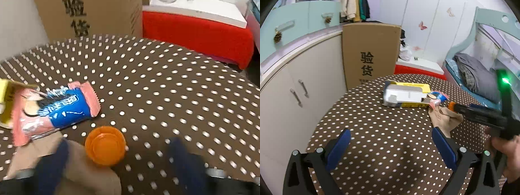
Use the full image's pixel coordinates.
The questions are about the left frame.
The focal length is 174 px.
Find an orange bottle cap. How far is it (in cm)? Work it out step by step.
Position in the image: (105, 146)
Opposite edges: (84, 150), (126, 142)
Span in pixels = sqrt((126 - 84)**2 + (150 - 142)**2) = 43 px
Actual span ~ 3.1 cm
Depth = focal length * actual span / span in pixels = 174 * 3.1 / 43 = 12.5 cm
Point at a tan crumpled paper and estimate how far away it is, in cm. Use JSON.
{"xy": [86, 186], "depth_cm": 10.2}
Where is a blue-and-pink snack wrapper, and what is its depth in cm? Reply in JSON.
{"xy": [60, 112], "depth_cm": 13.4}
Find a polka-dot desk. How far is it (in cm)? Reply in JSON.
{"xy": [176, 95], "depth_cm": 15.3}
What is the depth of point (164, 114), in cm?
14.3
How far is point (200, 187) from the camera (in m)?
0.066
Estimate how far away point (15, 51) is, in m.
0.672
